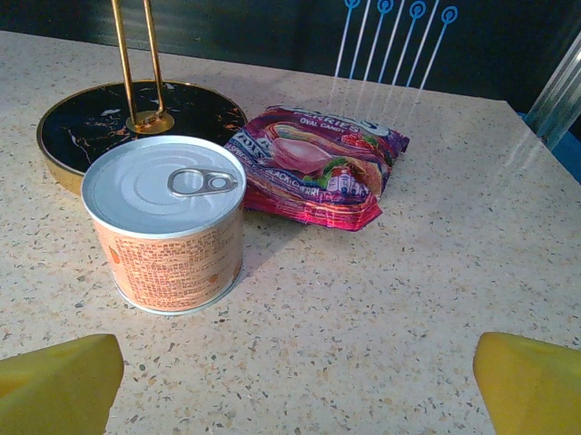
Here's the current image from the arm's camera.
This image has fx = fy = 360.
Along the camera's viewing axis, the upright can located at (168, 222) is 15.1 cm out.
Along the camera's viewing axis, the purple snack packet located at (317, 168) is 24.0 cm out.
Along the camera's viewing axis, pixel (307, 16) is 39.9 cm out.
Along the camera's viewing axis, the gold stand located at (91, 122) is 26.8 cm out.
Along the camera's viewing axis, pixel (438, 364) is 18.7 cm out.
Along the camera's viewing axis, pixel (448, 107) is 42.1 cm out.
